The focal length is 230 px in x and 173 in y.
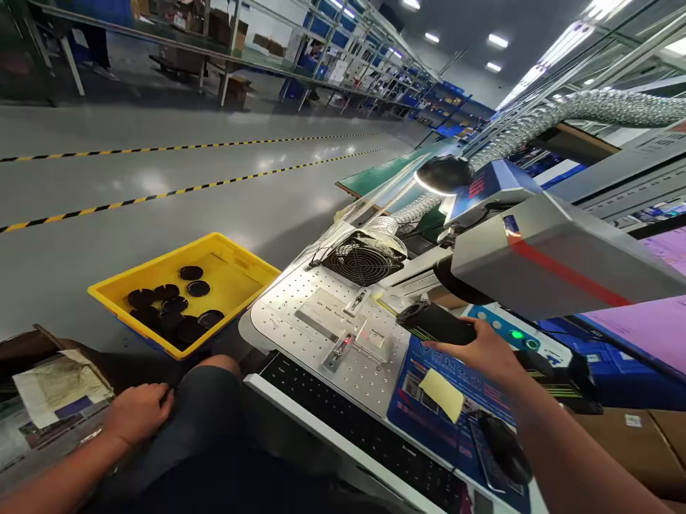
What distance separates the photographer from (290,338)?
42.9cm

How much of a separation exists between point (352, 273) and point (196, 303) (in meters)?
0.590

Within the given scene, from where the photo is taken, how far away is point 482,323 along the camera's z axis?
0.488 meters

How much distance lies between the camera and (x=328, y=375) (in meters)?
0.422

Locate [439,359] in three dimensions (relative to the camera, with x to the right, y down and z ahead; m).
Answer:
(0.224, 0.332, 0.621)

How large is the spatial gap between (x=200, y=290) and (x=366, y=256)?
0.633m

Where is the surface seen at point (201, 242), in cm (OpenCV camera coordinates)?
(-53.7, -7.4, 77.5)

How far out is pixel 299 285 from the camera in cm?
52.8

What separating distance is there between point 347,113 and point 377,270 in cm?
932.1

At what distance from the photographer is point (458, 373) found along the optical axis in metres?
0.626

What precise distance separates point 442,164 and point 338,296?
15.63 inches

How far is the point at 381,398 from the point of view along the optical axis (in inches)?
17.77

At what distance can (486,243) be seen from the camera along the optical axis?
310mm

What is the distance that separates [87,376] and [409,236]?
1.237 m

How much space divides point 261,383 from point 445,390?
41.3 centimetres

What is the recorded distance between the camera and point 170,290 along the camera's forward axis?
72.1 cm

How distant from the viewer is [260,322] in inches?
16.34

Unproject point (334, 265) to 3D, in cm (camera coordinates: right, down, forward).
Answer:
(-2.5, 3.3, 62.5)
